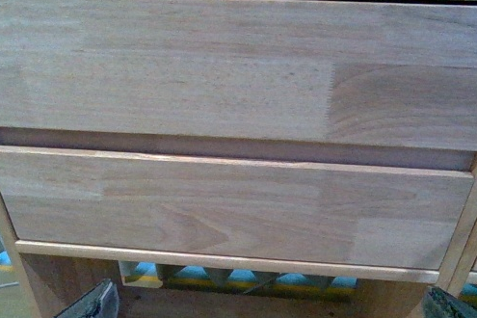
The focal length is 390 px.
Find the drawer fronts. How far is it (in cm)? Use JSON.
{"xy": [216, 206], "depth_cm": 44.7}
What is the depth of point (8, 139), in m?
0.436
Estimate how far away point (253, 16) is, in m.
0.334
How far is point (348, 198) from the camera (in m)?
0.423
